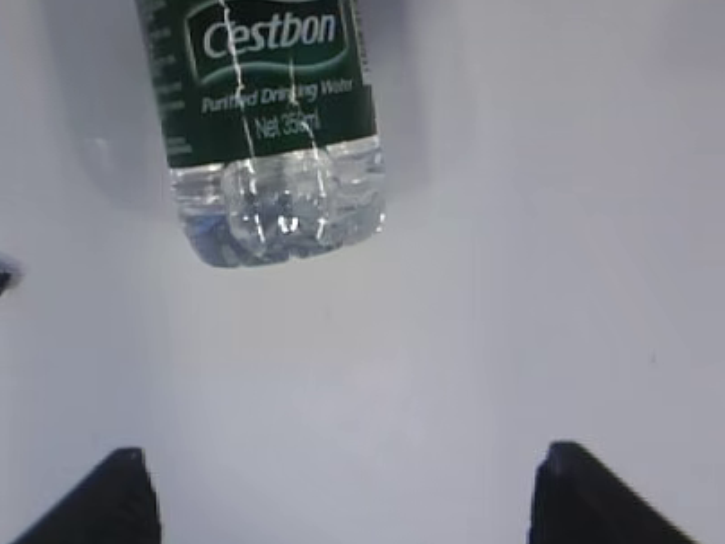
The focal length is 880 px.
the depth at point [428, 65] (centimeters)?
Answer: 28.3 centimetres from the camera.
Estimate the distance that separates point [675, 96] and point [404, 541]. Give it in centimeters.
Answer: Around 17.8 centimetres, point to point.
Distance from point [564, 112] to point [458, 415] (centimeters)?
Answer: Approximately 10.8 centimetres.
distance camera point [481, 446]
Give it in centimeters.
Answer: The depth is 30.9 centimetres.
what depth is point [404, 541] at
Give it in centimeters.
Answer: Point [404, 541] sits about 31.4 centimetres away.
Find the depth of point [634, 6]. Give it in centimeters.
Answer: Looks like 28.5 centimetres.
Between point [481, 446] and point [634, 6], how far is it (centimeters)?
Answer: Best guess: 15.4 centimetres.
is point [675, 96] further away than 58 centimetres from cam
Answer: No
